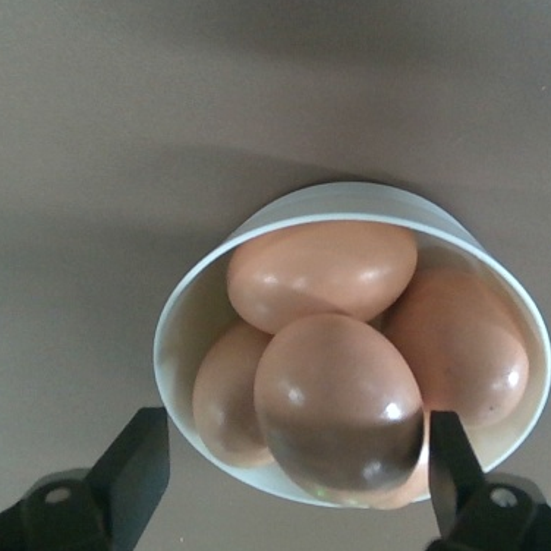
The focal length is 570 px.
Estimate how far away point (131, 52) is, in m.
0.169
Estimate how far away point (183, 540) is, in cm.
29.1
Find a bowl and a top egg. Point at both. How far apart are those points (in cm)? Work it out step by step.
Bowl: pixel (185, 312), depth ≈ 17.3 cm
Top egg: pixel (337, 402), depth ≈ 13.2 cm
Offset in the image plane ≈ 4.9 cm
Depth offset = 17.3 - 13.2 = 4.1 cm
Straight-line distance = √(offset in the image plane² + depth offset²) = √(4.9² + 4.1²) = 6.4 cm
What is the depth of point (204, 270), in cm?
16.4
